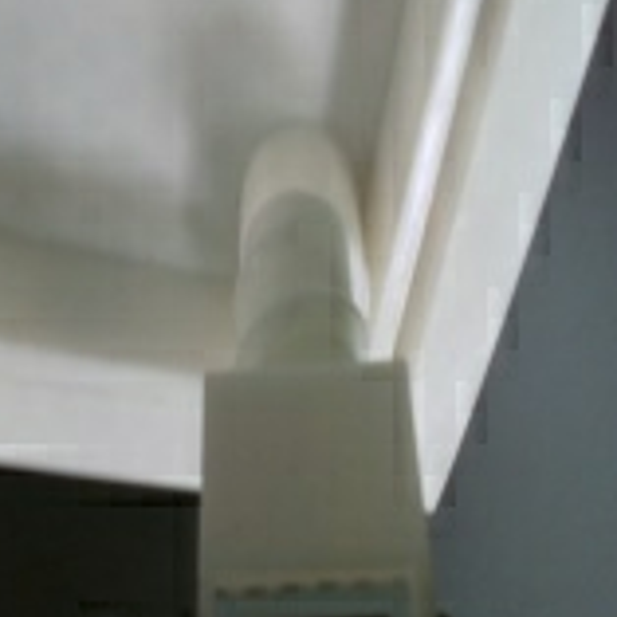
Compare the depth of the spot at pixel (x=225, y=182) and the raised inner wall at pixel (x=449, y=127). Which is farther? the spot at pixel (x=225, y=182)
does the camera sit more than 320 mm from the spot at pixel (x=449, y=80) no
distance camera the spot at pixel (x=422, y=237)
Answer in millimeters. about 155 mm
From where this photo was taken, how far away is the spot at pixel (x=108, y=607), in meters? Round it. about 0.24 m
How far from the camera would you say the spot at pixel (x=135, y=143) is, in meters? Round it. about 0.16 m
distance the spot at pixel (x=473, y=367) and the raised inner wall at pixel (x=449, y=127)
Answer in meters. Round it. about 0.04 m
